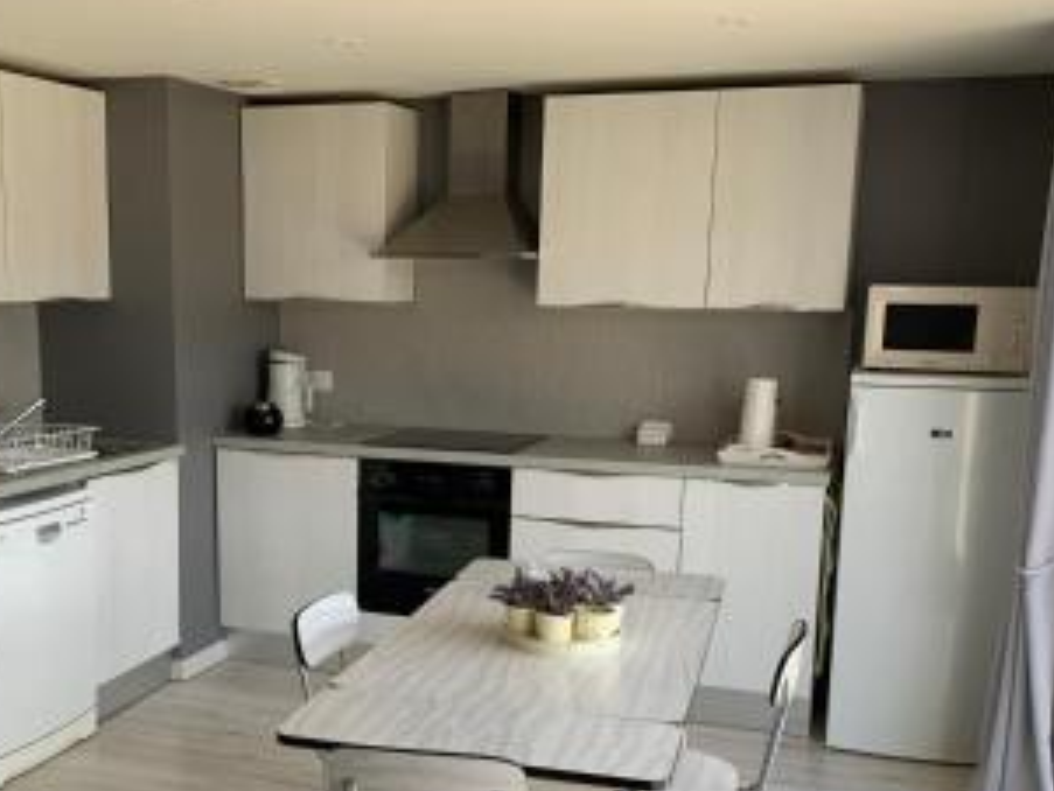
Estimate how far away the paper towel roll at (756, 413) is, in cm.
484.4
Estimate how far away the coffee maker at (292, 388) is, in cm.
562.9
